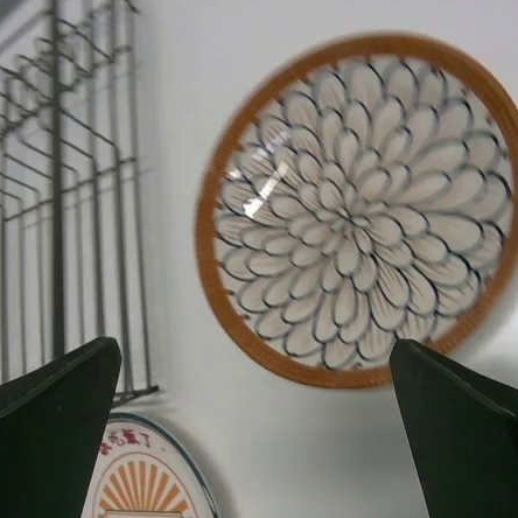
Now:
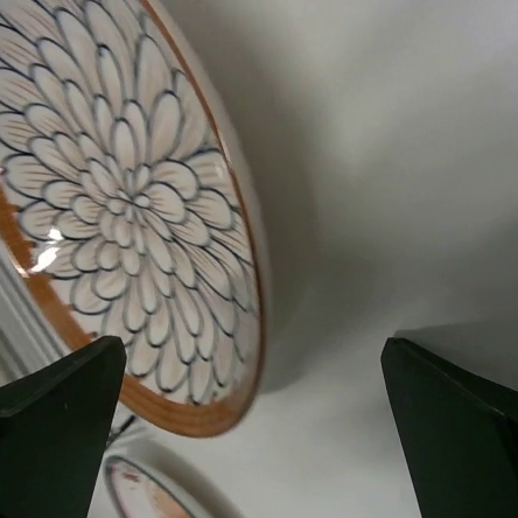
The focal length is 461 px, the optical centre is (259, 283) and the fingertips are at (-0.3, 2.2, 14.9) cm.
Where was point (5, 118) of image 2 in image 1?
[276, 122]
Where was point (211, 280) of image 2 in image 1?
[388, 291]
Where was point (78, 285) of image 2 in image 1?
[236, 252]
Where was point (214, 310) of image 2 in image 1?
[375, 312]
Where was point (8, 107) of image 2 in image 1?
[285, 118]
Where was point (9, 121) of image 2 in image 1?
[276, 126]
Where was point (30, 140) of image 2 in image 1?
[278, 144]
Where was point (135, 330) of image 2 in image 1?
[271, 305]
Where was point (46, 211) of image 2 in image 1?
[246, 191]
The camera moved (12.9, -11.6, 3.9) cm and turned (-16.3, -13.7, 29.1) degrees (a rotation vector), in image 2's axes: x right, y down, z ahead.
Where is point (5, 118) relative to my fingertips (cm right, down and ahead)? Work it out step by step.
Match in image 1: (276, 122)
Lens distortion: small
With the camera's turn undone = (276, 122) rotated by (16.3, 13.7, -29.1) degrees = (263, -60)
Shift in x = 263 - 5 = 258 px
Pixels from centre = 263 - 259 = 4 px
Depth = (focal length * move right - pixels from centre * move ahead) / shift = (461 * 12.9 - 4 * 3.9) / 258 = (5946.9 - 15.6) / 258 = 5931.3 / 258 = 23.0 cm
Right of the camera ≈ -12.9 cm
Down from the camera ≈ -8.4 cm
From the fingertips = (right, down, depth) - fingertips = (-12.9, -8.4, 23.0) - (-0.3, 2.2, 14.9) = (-12.6, -10.6, 8.1) cm
Would closing now pinch that exact spot? no
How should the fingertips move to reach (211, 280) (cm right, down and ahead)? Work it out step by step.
Match in image 1: (388, 291)
Lens distortion: small
With the camera's turn undone = (388, 291) rotated by (16.3, 13.7, -29.1) degrees = (475, 49)
Shift in x = 475 - 211 = 264 px
Pixels from centre = 475 - 259 = 216 px
Depth = (focal length * move right - pixels from centre * move ahead) / shift = (461 * 12.9 - 216 * 3.9) / 264 = (5946.9 - 842.4) / 264 = 5104.5 / 264 = 19.3 cm
Right of the camera = (x - centre x) * depth / focal length = (211 - 259) * 19.3 / 461 = -2.0 cm
Down from the camera = (y - centre y) * depth / focal length = (280 - 283) * 19.3 / 461 = -0.1 cm
From the fingertips = (right, down, depth) - fingertips = (-2.0, -0.1, 19.3) - (-0.3, 2.2, 14.9) = (-1.7, -2.3, 4.4) cm
Would closing now pinch that exact spot? no
